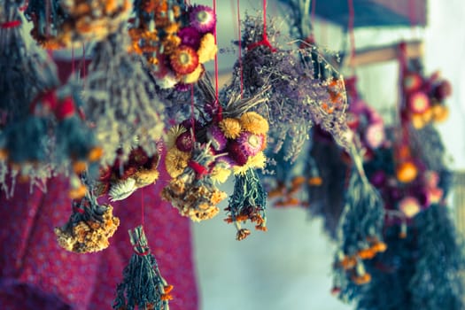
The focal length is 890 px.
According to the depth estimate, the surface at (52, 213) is 2.38 metres from the camera.
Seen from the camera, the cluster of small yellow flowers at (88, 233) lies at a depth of 1.69 metres.
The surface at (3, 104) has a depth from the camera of 1.57 metres.
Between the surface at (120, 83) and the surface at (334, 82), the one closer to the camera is the surface at (120, 83).
